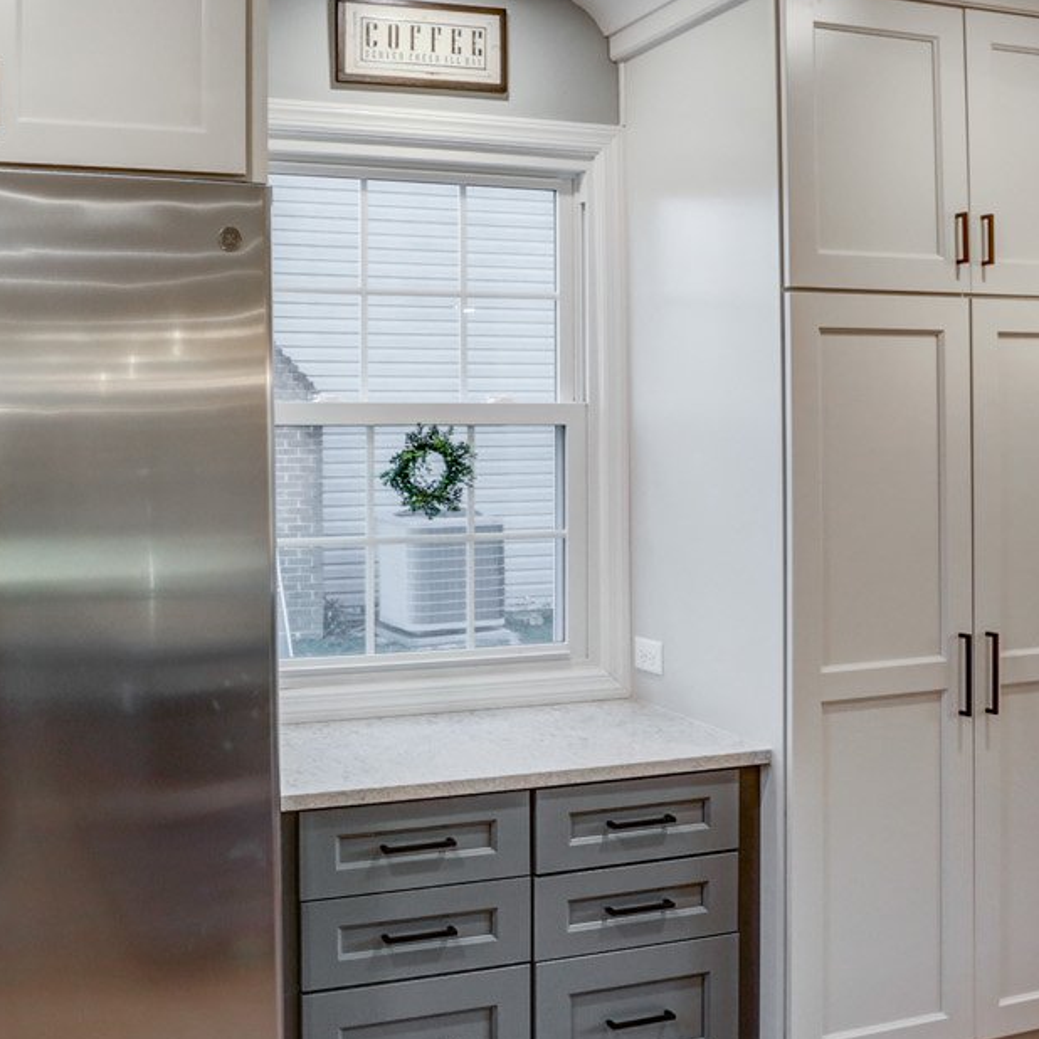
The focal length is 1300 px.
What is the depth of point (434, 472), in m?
3.14
